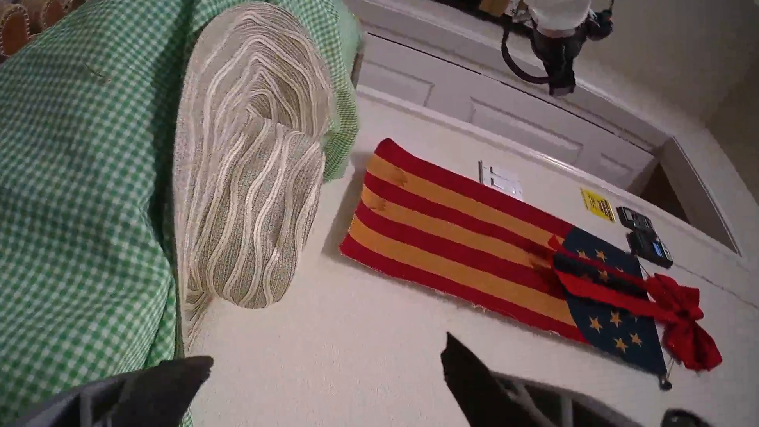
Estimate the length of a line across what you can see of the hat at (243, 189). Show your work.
Actual size: about 26.4 cm
Edges: (228, 302), (270, 4)
Apparent size = sqrt((270 - 228)^2 + (302 - 4)^2) = 301 px
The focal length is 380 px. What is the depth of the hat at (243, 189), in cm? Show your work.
Distance from the camera = focal length * actual size / apparent size = 380 * 26.4 / 301 = 33.3 cm
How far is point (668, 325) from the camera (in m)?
0.746
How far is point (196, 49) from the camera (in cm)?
22.3
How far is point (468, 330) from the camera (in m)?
0.632
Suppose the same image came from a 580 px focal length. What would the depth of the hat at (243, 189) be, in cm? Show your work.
Distance from the camera = focal length * actual size / apparent size = 580 * 26.4 / 301 = 50.9 cm
